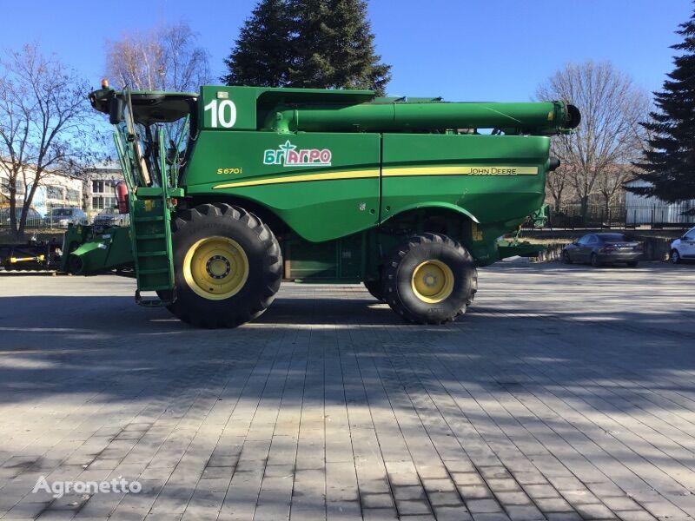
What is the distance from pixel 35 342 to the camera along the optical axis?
7.45m

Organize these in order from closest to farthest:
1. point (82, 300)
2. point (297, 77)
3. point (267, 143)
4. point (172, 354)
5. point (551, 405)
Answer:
point (551, 405) < point (172, 354) < point (267, 143) < point (82, 300) < point (297, 77)

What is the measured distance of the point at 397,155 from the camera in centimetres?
819

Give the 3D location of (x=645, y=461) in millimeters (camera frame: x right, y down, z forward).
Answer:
(1955, 1321, 3672)

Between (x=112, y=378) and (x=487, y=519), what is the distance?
13.7 ft

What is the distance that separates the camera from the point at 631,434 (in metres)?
4.14

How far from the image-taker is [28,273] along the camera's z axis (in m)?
18.4

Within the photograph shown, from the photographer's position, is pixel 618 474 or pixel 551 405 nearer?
pixel 618 474

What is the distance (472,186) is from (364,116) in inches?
75.8

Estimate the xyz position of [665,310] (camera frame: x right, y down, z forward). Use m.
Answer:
(5.95, 0.93, 10.45)

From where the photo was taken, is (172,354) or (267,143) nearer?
(172,354)

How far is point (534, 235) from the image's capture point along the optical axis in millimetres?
33781

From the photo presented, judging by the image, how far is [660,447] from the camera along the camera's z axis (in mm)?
3895

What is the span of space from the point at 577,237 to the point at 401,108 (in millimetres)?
27339

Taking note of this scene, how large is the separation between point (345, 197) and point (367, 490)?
213 inches

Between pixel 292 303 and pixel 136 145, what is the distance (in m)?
4.52

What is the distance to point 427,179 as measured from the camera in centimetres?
829

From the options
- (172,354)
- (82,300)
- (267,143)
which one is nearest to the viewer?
(172,354)

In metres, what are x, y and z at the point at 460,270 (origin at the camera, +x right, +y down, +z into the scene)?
(1.69, 0.15, 8.34)

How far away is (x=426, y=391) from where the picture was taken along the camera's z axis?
5.21 m

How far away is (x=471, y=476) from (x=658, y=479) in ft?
3.68

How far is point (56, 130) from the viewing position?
26.7 metres
